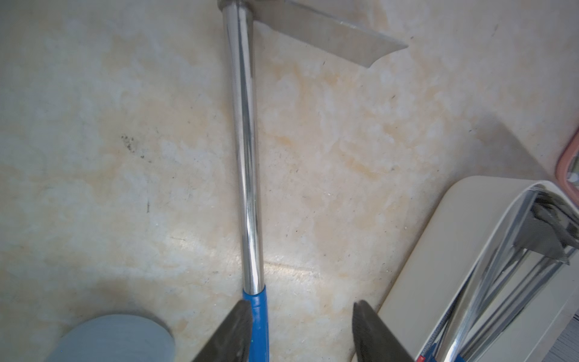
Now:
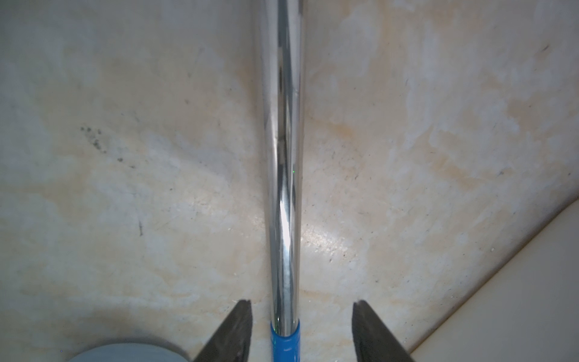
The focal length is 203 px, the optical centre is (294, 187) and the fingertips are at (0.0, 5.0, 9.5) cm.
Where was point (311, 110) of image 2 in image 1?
[263, 127]
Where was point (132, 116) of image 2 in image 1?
[154, 130]
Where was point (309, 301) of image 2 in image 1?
[274, 273]
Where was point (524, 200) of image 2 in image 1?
[414, 188]
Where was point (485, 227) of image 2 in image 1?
[394, 209]
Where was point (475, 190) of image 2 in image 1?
[378, 181]
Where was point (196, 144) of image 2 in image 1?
[192, 147]
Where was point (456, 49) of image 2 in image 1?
[343, 96]
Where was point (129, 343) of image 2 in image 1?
[123, 315]
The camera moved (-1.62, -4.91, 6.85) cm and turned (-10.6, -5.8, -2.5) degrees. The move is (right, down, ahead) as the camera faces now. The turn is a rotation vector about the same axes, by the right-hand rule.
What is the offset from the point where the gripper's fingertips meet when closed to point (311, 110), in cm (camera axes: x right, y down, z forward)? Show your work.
Match in image 1: (263, 127)
Lens distortion: small, but non-square pixels can throw off triangulation
Depth ~ 11.6 cm
Right of the camera ~ 1.0 cm
Down from the camera ~ -4.2 cm
From the fingertips = (right, down, depth) - fingertips = (1.0, -4.2, 11.6) - (0.0, 5.0, 9.5) = (1.0, -9.2, 2.1) cm
Between the fingers? no
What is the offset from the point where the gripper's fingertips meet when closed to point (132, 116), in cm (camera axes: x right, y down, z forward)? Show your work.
Match in image 1: (154, 130)
Lens distortion: small
Corrected for the turn = (154, 130) rotated by (10.6, 5.8, 2.5) degrees = (177, 86)
Shift in x = 177 - 132 = 45 px
Pixels from centre = 177 - 294 = -117 px
Depth = (focal length * move right - pixels from centre * move ahead) / shift = (203 * (-1.62) - (-117) * 6.85) / 45 = (-328.86 - (-801.45)) / 45 = 472.59 / 45 = 10.5 cm
Right of the camera ~ -8.4 cm
Down from the camera ~ -3.5 cm
From the fingertips = (right, down, depth) - fingertips = (-8.4, -3.5, 10.5) - (0.0, 5.0, 9.5) = (-8.4, -8.5, 1.0) cm
Between the fingers? no
